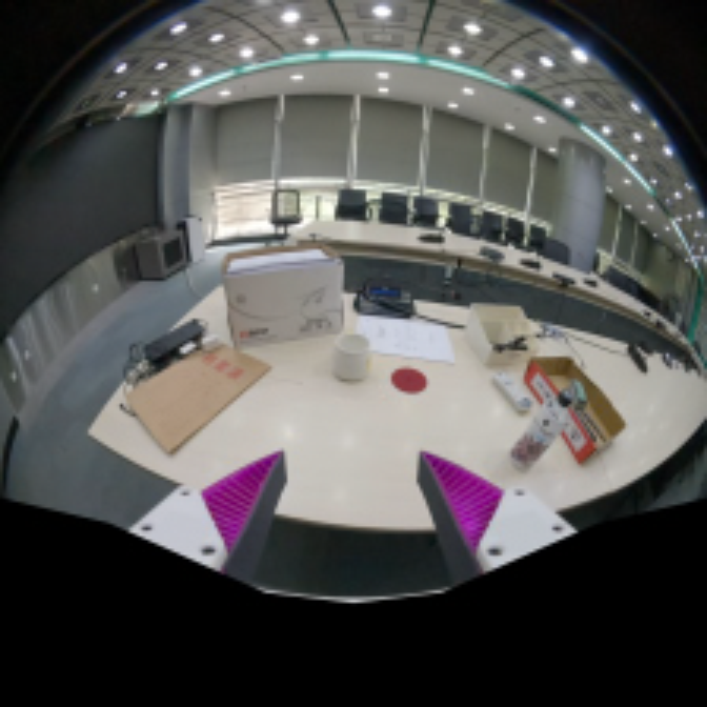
Question: distance from camera to the point at (547, 165)? (Unit: feet) No need to be exact.
Answer: About 13 feet.

Question: distance from camera to the point at (317, 531)? (Unit: feet) No need to be exact.
Answer: About 4 feet.

Question: distance from camera to the point at (159, 168)? (Unit: feet) No need to be exact.
Answer: About 9 feet.

Question: distance from camera to the point at (421, 175)? (Unit: feet) No need to be exact.
Answer: About 14 feet.

